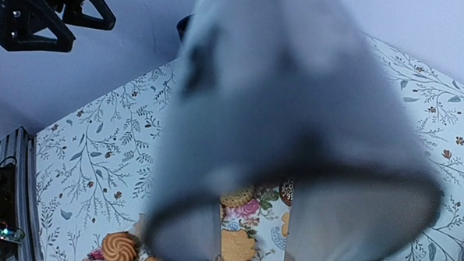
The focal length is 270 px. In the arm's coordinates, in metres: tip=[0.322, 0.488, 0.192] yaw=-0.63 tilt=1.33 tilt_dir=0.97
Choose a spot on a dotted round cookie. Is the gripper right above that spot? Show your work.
Dotted round cookie: at (239, 202)
Spot straight below the gripper: below the picture
Gap right in the picture ≈ -0.035 m
Gap up in the picture ≈ 0.108 m
Picture right, in the arm's axes = (cos(yaw), sin(yaw)) = (cos(-0.63), sin(-0.63)) = (0.808, -0.589)
Picture up, in the arm's axes = (-sin(yaw), cos(yaw)) = (0.589, 0.808)
Move = gap right × picture right + gap up × picture up = -0.035 × (0.808, -0.589) + 0.108 × (0.589, 0.808) = (0.035, 0.108) m
New position = tip + move = (0.322, 0.488) + (0.035, 0.108) = (0.357, 0.596) m
Length of the move = √(0.035² + 0.108²) = 0.114 m
Lined up (within 0.02 m)? 0.114 ≥ 0.02, so no
